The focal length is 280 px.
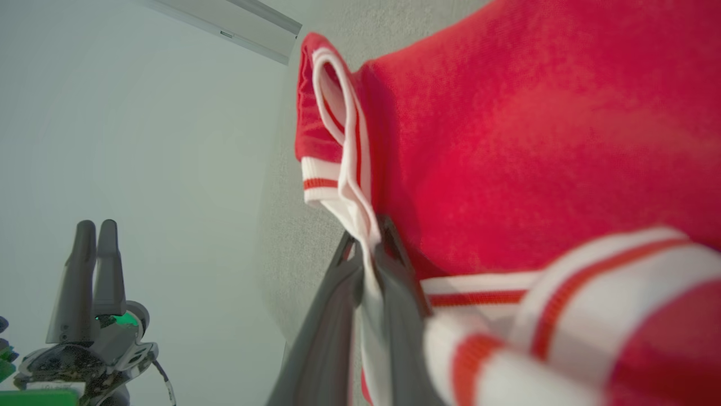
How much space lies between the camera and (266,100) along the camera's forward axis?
82.5 centimetres

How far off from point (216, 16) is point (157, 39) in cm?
16.7

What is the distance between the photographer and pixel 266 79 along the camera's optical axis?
0.823 m

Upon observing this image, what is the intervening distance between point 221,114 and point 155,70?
0.182 m

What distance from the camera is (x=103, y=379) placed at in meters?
0.178

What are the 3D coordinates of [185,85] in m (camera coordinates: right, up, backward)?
(-0.461, 0.312, -0.714)

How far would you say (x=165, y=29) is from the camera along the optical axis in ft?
2.235

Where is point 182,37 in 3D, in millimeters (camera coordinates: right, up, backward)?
(-465, 437, -702)

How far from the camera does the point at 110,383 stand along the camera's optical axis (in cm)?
18.2

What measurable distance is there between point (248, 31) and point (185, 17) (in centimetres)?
16.2

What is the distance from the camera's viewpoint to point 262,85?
81.7 centimetres

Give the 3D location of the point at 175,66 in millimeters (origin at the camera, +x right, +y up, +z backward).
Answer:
(-479, 357, -700)

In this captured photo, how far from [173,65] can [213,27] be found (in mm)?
156

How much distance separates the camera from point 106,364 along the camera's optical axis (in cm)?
17.4

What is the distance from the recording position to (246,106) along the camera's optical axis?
2.614 ft

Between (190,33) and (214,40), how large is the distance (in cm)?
6.0

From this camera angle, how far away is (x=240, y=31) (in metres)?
0.775
